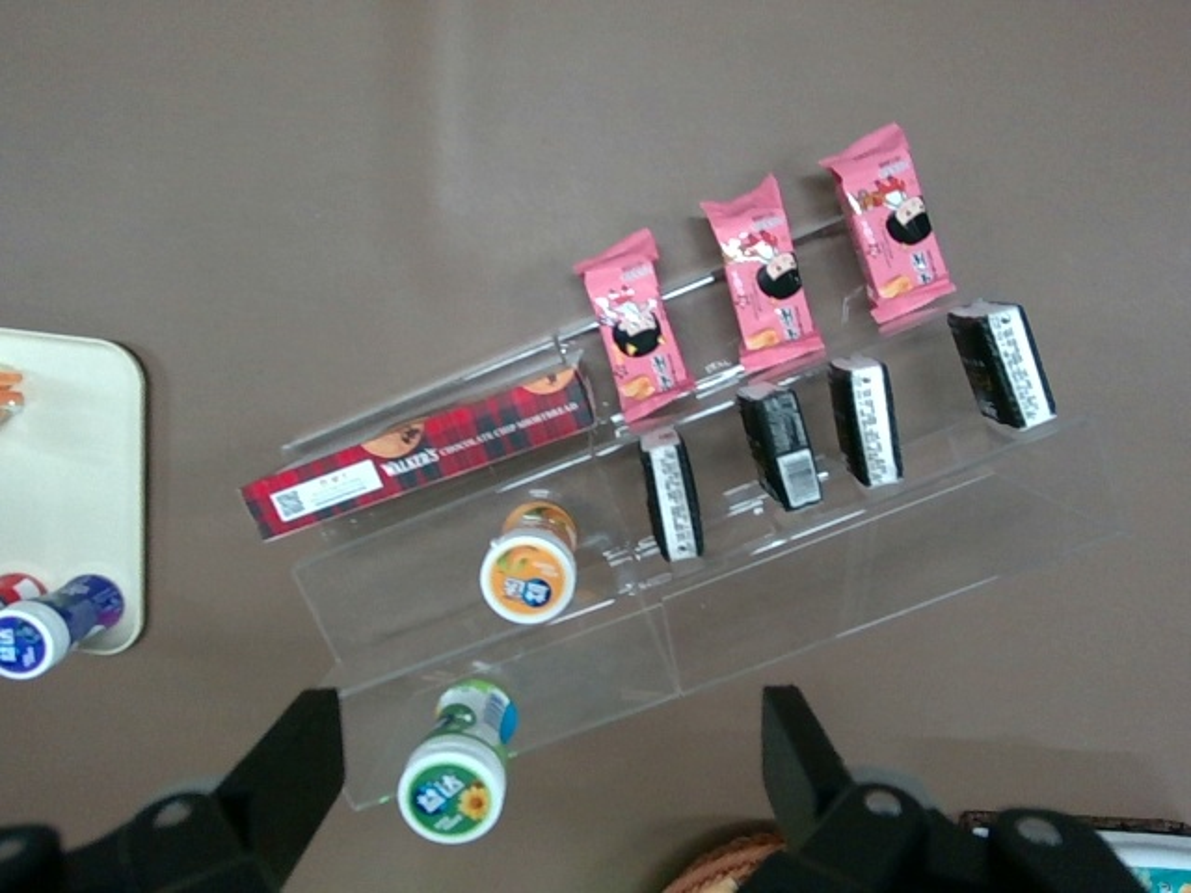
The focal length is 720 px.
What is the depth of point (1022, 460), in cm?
57.3
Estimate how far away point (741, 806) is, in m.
0.631
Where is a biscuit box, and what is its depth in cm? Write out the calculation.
Location: (419, 456)
Endpoints: (251, 514), (588, 391)
Size in pixels = sqrt((588 - 251)**2 + (514 - 391)**2) = 359 px
True size ~ 24.0 cm
Distance from the camera = focal length * true size / size in pixels = 720 * 24.0 / 359 = 48.1 cm
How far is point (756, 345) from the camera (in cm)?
49.7
